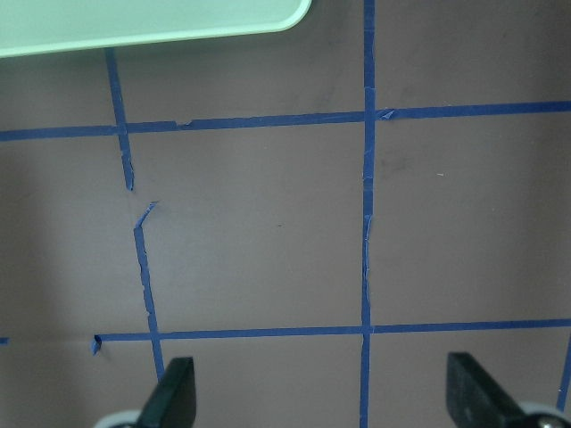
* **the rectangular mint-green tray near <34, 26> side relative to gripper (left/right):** left
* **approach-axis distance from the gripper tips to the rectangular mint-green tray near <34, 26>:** 239 mm
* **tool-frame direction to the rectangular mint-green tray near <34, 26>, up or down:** up
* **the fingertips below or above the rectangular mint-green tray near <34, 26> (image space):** below
